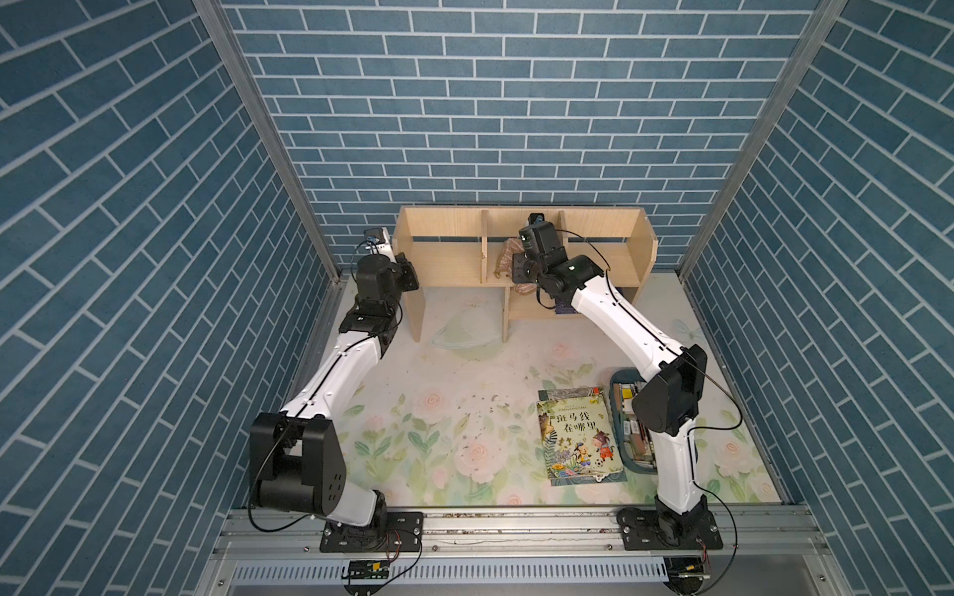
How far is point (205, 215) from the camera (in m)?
0.706
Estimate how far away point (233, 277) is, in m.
0.791
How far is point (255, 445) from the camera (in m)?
0.430
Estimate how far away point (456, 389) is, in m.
0.964
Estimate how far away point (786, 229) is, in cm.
82.9
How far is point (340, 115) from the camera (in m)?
0.876
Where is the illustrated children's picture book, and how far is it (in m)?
(582, 448), 0.851 m
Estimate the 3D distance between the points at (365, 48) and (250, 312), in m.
0.634
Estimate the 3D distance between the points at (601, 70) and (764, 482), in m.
0.986
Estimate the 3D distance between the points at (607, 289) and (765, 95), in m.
0.690
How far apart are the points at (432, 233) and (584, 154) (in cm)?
44.6
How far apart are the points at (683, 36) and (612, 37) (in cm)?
14.9
